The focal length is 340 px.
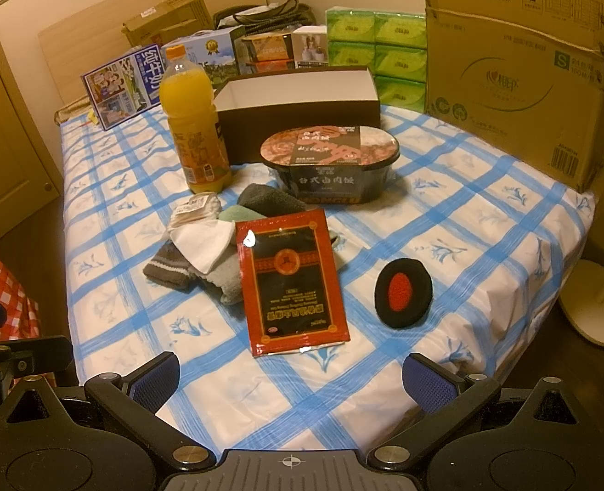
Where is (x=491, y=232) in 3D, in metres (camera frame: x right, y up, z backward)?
(0.284, 0.025, -0.460)

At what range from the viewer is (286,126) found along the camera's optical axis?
603mm

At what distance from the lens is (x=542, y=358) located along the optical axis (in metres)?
0.76

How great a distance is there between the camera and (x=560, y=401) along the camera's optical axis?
0.06m

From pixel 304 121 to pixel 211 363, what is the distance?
17.15 inches

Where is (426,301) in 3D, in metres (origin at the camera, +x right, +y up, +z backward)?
(0.142, -0.062, -0.369)

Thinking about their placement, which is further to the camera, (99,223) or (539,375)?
(539,375)

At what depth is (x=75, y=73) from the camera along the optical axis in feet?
4.54

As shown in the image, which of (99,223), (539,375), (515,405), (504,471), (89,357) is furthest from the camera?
(539,375)

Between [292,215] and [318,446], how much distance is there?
0.870ft

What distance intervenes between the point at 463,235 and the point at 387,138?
0.626ft

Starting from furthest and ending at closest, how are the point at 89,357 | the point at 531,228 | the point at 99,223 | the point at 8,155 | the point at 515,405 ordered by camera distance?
the point at 8,155, the point at 99,223, the point at 531,228, the point at 89,357, the point at 515,405

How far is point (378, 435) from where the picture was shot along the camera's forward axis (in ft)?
0.97

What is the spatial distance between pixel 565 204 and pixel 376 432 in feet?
1.68

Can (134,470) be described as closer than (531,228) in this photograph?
Yes

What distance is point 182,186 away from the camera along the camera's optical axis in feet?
2.11

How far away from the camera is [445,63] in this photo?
2.050 feet

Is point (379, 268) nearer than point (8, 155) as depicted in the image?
Yes

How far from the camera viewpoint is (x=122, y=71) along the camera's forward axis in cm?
94.1

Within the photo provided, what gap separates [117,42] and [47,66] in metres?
0.41

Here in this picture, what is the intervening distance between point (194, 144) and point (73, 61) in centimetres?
154.7

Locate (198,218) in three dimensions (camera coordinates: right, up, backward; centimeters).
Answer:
(-14.3, 3.9, -46.2)

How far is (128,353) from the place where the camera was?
1.241ft
